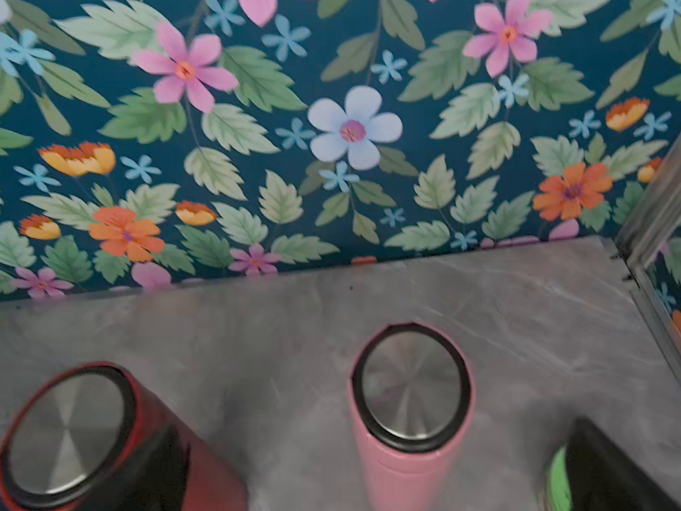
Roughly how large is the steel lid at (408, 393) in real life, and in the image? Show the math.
Real size ≈ 5.5 cm
Edge pixels: (379, 438), (444, 339)
Apparent size = sqrt((444 - 379)^2 + (438 - 339)^2) = 118 px
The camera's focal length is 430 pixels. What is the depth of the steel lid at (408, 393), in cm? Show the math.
Depth = focal length * real size / apparent size = 430 * 5.5 / 118 = 20.0 cm
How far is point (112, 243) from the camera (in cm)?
47.6
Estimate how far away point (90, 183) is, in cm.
41.6
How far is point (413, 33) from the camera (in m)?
0.339
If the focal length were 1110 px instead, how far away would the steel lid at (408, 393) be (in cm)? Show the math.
Depth = focal length * real size / apparent size = 1110 * 5.5 / 118 = 51.7 cm
